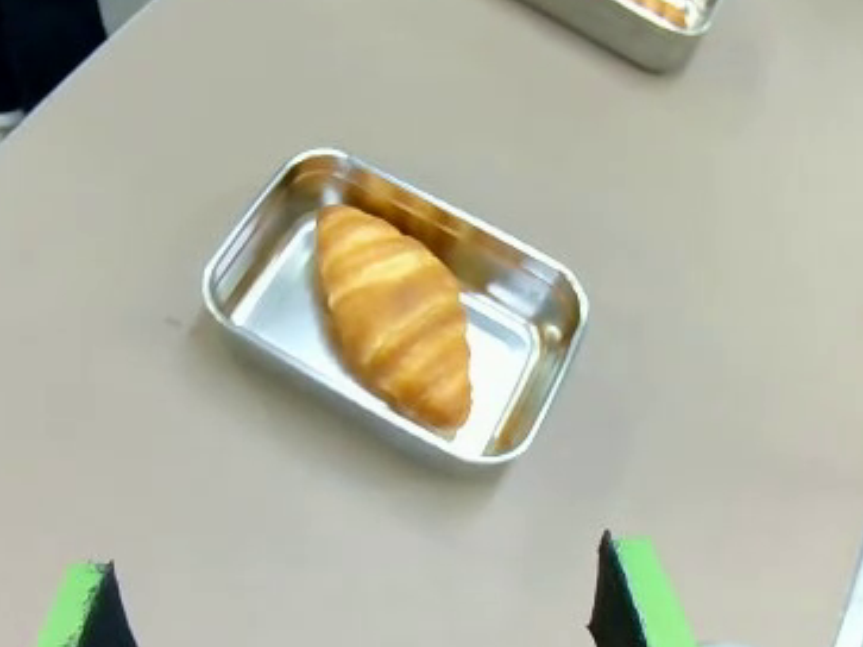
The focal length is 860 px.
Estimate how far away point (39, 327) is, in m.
0.466
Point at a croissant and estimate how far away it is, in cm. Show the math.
Pixel: (398, 319)
Edges: (332, 332), (460, 302)
Apparent span = √((460 − 332)² + (332 − 302)²) = 131 px
True span ≈ 7.0 cm
Distance = focal length × true span ÷ apparent span = 860 × 7.0 ÷ 131 = 46.0 cm
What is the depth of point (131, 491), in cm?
43.2
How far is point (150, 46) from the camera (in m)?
0.569
